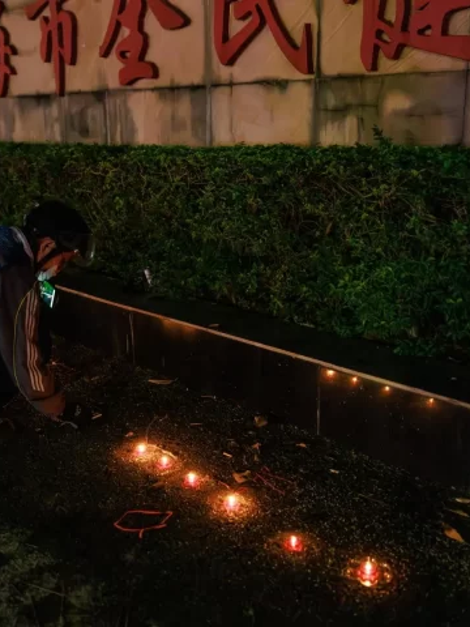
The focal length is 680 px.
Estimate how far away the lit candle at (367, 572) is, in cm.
300.8
